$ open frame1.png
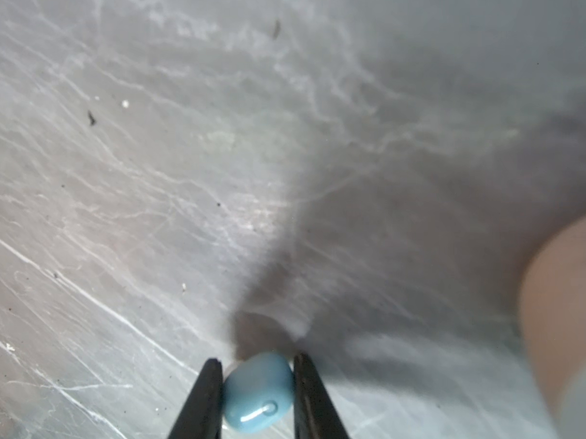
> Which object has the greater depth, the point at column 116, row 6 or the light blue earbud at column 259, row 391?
the light blue earbud at column 259, row 391
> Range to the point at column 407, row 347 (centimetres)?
about 8.4 centimeters
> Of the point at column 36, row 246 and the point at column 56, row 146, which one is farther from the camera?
the point at column 36, row 246
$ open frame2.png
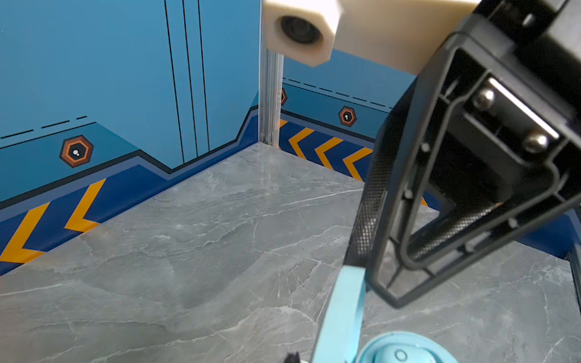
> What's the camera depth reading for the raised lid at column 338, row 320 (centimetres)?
about 8.6 centimeters
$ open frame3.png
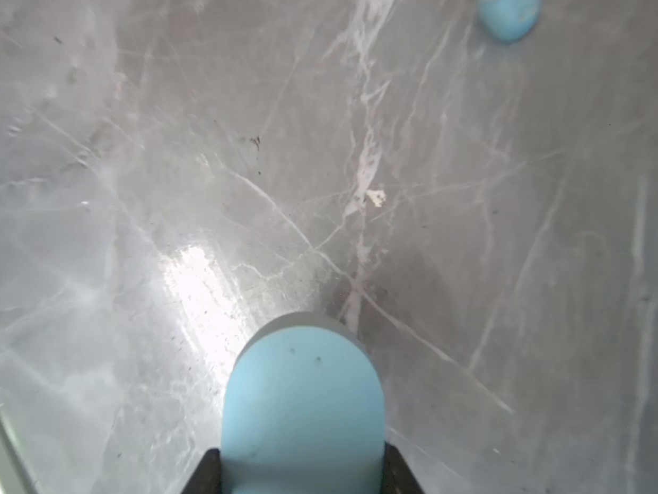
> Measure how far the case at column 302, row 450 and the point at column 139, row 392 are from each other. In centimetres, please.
about 10.3 centimeters
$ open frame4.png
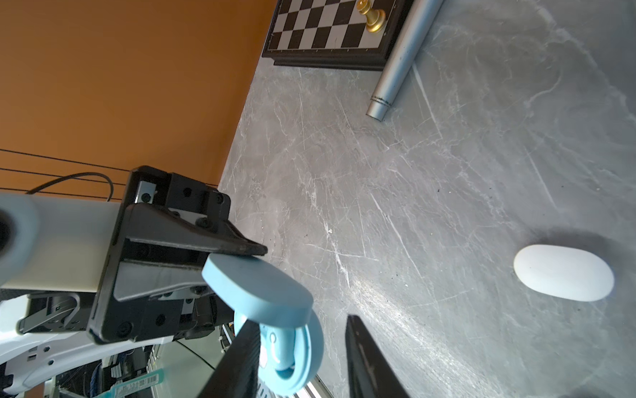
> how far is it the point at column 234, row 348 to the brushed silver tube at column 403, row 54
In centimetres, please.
about 36.7 centimeters
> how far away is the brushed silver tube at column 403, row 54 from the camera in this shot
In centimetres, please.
about 32.8 centimeters
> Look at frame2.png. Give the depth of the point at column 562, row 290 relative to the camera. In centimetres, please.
about 47.7 centimeters
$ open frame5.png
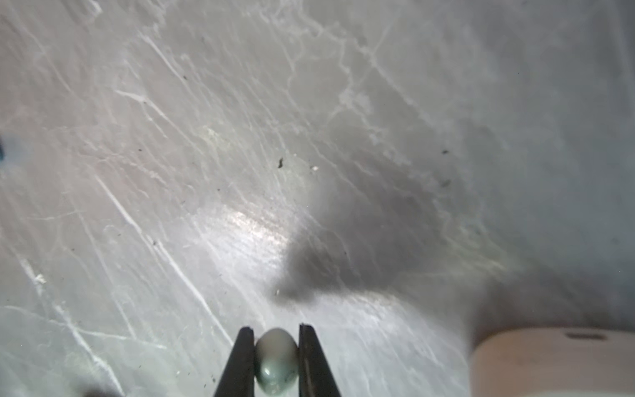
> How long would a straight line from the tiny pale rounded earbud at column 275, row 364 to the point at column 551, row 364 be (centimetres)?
about 7.4 centimeters
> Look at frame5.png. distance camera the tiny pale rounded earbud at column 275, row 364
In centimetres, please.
about 8.9 centimeters
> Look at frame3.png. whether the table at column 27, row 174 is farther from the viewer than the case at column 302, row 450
yes
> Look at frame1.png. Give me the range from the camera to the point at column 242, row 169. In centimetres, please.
about 7.1 centimeters
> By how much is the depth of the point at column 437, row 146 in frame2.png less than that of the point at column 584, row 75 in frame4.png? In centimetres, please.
14.2 centimeters
